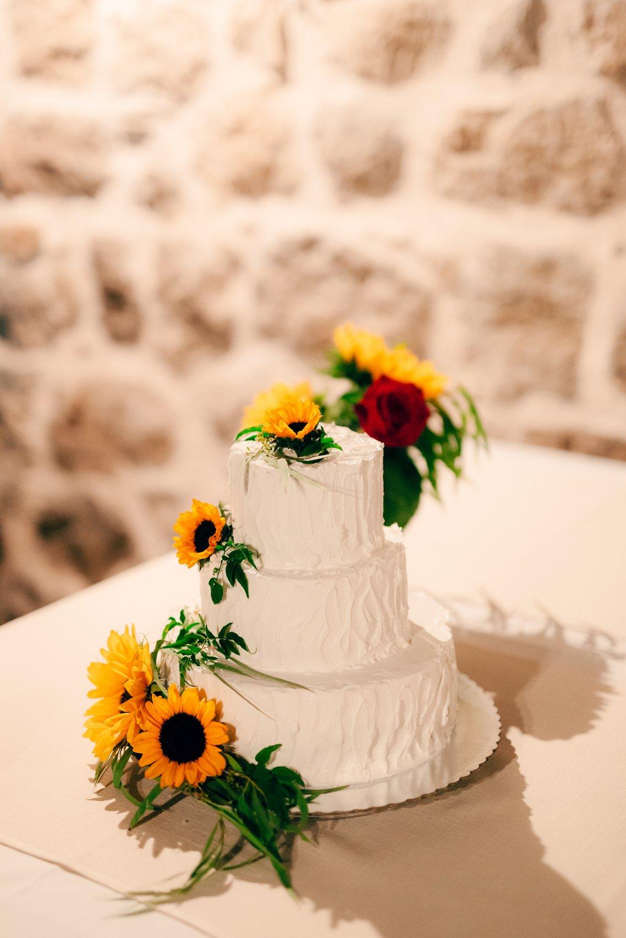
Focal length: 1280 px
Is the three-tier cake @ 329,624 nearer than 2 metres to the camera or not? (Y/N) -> Y
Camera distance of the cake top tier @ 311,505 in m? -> 1.21
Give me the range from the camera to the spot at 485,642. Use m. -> 1.55
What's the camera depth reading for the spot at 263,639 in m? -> 1.23
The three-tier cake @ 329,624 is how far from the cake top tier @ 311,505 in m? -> 0.12
